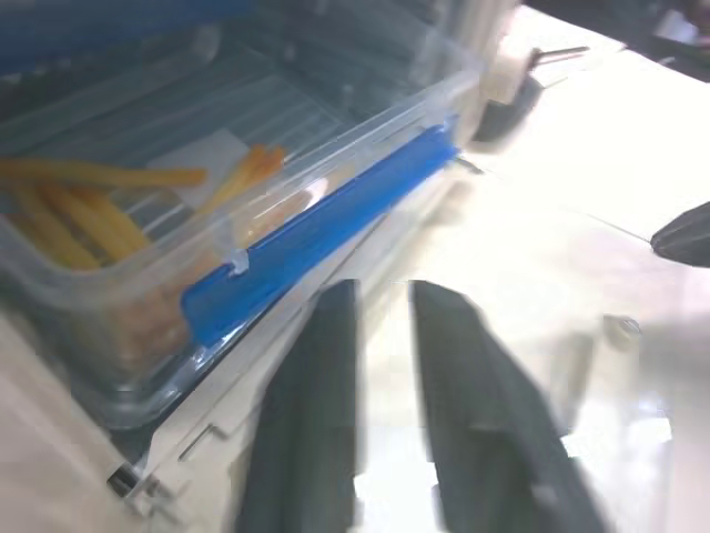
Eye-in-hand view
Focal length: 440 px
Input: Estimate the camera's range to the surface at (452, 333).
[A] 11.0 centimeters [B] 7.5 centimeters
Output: [B]
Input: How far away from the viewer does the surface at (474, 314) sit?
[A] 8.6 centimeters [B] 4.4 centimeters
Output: [A]
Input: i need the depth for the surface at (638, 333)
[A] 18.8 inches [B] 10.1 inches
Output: [B]
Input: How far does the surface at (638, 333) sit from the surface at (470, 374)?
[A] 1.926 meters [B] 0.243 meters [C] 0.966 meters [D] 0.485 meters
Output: [B]
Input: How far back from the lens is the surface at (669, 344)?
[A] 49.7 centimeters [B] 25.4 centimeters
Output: [B]
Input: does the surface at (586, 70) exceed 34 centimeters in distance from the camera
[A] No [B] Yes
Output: [B]
